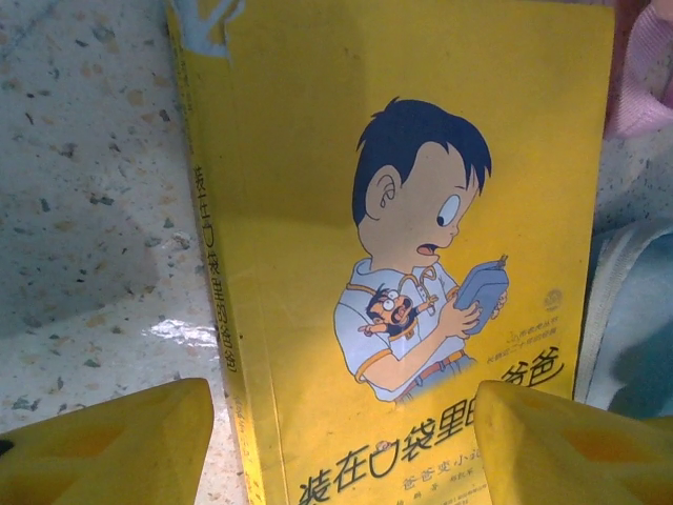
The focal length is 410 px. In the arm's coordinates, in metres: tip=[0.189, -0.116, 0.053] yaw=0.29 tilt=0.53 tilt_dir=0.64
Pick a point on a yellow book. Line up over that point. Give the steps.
Yellow book: pixel (315, 210)
Going straight down, the gripper lands at: (290, 341)
Gap right in the image ≈ 0.009 m
Gap up in the image ≈ 0.038 m
Image right, in the arm's axes = (cos(yaw), sin(yaw)) = (cos(0.29), sin(0.29)) = (0.958, 0.286)
Image up, in the arm's axes = (-sin(yaw), cos(yaw)) = (-0.286, 0.958)
Move = gap right × image right + gap up × image up = 0.009 × (0.958, 0.286) + 0.038 × (-0.286, 0.958) = (-0.002, 0.039) m
Goal = tip + move = (0.189, -0.116) + (-0.002, 0.039) = (0.187, -0.077) m
Distance to move = √((-0.002)² + 0.039²) = 0.039 m
Lined up already (within 0.02 m)? 0.039 ≥ 0.02, so no
